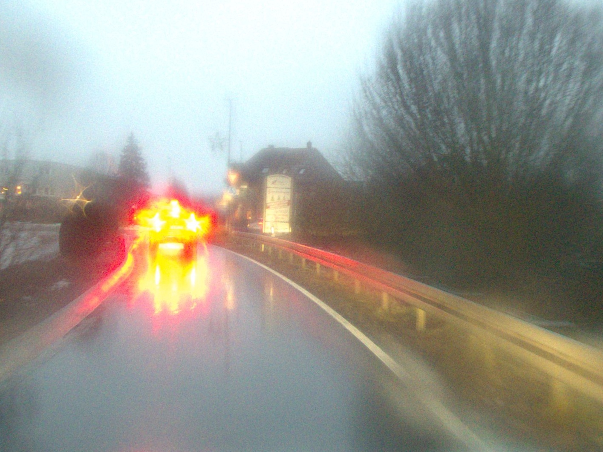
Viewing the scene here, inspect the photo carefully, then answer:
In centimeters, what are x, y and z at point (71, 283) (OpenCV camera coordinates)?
(-437, 104, 1325)

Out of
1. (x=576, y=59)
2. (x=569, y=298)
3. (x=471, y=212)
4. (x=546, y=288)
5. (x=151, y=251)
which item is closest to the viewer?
(x=576, y=59)

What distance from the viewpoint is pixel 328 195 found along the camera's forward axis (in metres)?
23.1

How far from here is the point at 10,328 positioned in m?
8.24

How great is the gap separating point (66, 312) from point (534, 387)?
257 inches

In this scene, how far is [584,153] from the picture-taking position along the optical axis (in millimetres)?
13740

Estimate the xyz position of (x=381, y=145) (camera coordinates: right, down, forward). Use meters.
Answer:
(1.69, -1.61, 14.43)

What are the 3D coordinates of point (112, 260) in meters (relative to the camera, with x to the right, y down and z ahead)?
(-5.37, 0.92, 19.84)

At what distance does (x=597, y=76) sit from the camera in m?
12.1

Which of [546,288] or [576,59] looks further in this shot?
[546,288]

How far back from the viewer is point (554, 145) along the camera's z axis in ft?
41.3

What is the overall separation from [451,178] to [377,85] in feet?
8.90

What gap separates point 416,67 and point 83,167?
15.4m

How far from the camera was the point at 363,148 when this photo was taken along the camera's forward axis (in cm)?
1564

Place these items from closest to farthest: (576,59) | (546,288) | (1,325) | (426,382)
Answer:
(426,382)
(1,325)
(576,59)
(546,288)

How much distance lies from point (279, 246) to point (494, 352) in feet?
51.5

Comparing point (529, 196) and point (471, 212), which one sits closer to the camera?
point (529, 196)

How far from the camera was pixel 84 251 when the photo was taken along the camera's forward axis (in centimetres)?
1727

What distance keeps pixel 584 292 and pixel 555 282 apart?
1055mm

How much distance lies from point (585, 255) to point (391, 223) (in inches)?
243

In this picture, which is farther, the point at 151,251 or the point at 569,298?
the point at 151,251

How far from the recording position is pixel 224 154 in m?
42.2

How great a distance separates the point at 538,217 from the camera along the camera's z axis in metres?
14.3
